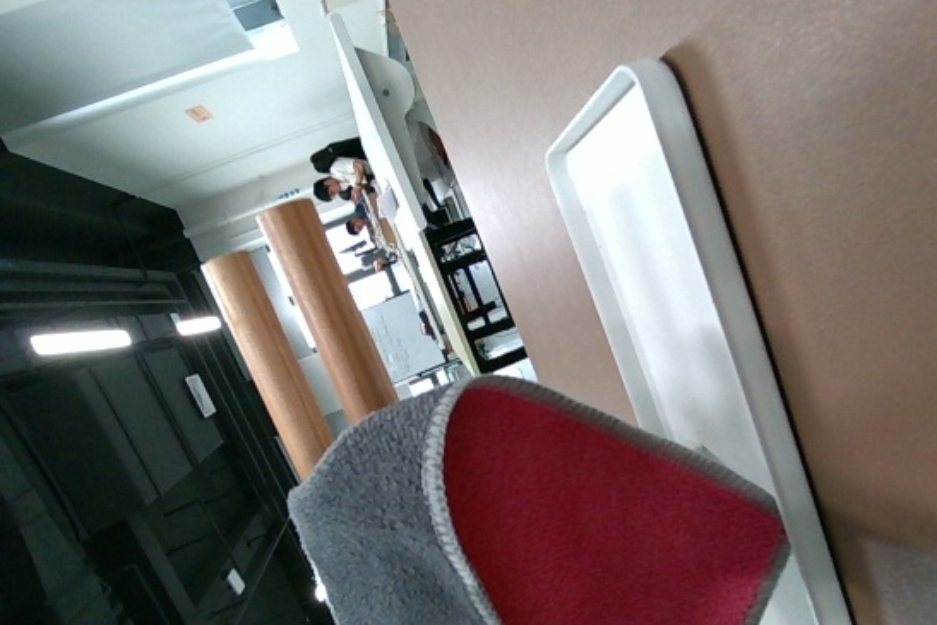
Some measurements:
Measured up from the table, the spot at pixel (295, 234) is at 3.7 inches.
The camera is 3.0 inches above the table.
